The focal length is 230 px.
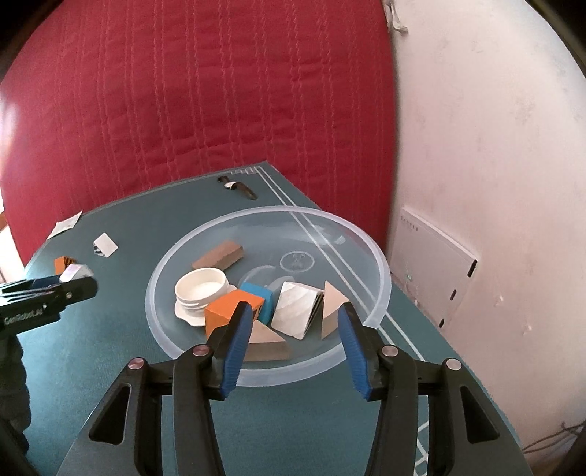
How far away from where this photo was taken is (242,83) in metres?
0.494

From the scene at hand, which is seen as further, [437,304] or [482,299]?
[437,304]

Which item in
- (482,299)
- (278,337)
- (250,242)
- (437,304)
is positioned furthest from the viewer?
(437,304)

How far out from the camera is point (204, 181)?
52.4cm

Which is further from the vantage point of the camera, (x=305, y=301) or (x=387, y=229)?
(x=387, y=229)

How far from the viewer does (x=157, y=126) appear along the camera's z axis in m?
0.481

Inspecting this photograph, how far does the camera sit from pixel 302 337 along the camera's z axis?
0.168m

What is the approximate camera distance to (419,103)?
1.847 ft

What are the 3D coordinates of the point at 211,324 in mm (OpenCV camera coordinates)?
(-61, 56, 152)

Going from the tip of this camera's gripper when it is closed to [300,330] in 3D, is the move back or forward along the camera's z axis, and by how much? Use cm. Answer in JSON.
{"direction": "forward", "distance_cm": 3.9}

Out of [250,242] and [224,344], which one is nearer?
[224,344]

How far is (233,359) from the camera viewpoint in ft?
0.254

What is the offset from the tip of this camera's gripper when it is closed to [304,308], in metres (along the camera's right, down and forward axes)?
(0.007, 0.010, 0.042)

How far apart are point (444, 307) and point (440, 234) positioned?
0.264 meters

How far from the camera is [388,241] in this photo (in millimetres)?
956

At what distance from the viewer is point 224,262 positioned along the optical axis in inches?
9.35

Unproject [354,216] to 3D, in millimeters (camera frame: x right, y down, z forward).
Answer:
(228, -122, 830)

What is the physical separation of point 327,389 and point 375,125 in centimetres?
79.3

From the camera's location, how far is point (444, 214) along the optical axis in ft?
2.034

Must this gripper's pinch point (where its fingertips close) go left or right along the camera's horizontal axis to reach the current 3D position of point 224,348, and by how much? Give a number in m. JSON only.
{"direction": "left", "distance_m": 0.028}

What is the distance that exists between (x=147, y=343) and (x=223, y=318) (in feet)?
0.315

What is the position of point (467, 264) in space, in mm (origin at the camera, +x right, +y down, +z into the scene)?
(533, 50, 545)

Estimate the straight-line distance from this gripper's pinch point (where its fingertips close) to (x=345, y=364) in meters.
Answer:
0.066

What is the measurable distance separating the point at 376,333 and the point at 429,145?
75.8 centimetres

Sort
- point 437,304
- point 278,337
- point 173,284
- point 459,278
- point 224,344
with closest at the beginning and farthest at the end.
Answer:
point 224,344 < point 278,337 < point 173,284 < point 459,278 < point 437,304

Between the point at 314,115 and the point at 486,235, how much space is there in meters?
0.621

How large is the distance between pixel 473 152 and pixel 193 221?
2.330 feet
